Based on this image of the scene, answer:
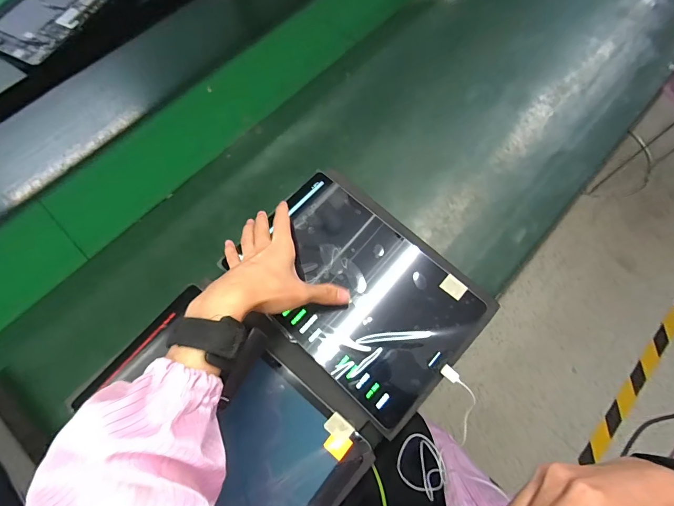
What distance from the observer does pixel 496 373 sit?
1.076 meters

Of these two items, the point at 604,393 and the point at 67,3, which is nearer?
the point at 67,3

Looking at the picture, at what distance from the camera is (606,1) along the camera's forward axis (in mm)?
560

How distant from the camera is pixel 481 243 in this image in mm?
434

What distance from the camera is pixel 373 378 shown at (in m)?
0.346

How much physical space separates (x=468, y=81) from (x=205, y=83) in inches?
15.63

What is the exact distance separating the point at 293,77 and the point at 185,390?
0.460 m

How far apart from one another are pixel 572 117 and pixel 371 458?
524mm

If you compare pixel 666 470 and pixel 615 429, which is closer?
pixel 666 470

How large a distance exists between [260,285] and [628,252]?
1356 mm

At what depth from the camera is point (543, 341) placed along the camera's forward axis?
43.35 inches

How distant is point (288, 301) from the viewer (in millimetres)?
300

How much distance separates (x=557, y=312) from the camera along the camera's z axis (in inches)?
44.49

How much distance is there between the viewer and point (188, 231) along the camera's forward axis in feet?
1.402

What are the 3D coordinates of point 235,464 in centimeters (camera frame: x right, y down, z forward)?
(-10.5, 21.8, 35.4)

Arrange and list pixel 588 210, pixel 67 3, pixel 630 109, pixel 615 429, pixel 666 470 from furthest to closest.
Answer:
pixel 588 210
pixel 615 429
pixel 67 3
pixel 630 109
pixel 666 470

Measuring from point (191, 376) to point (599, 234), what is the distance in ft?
4.580

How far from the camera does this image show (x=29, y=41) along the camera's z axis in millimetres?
555

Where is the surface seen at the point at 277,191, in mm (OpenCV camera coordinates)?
(-78, -82, 455)

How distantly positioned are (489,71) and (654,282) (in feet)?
3.575

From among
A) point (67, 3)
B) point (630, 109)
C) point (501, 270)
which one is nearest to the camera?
point (501, 270)

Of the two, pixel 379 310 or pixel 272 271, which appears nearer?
pixel 272 271

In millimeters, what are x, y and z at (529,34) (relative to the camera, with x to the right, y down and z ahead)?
(294, -333, 524)
